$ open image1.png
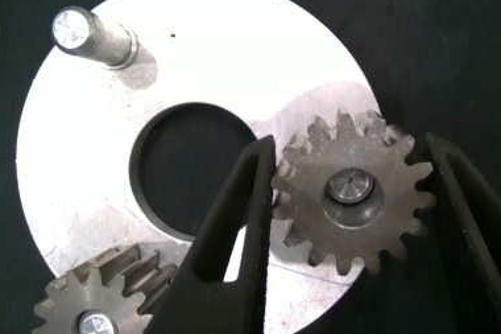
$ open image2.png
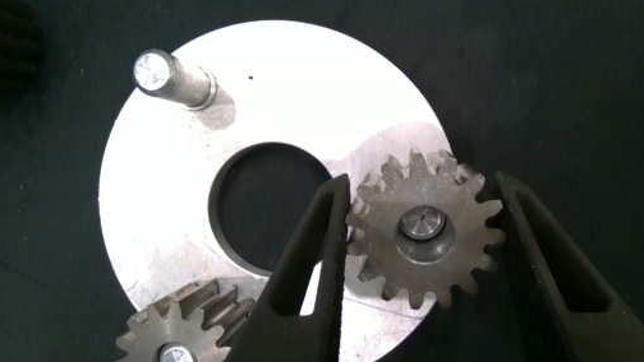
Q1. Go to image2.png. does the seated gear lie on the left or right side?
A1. Left

